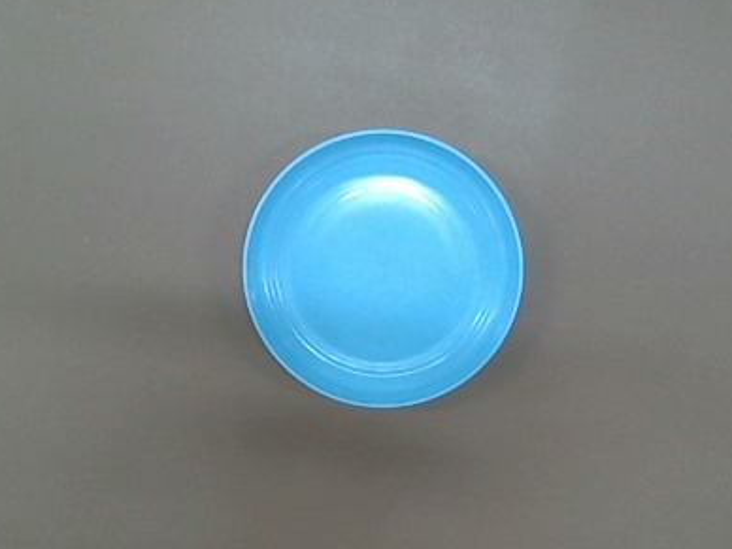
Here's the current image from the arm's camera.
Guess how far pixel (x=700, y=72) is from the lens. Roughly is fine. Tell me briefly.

Approximately 52 centimeters.

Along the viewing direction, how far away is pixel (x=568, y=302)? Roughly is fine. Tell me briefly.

Depth: 54 centimeters.

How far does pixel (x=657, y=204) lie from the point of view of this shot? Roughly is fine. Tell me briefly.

Estimated at 53 centimeters.

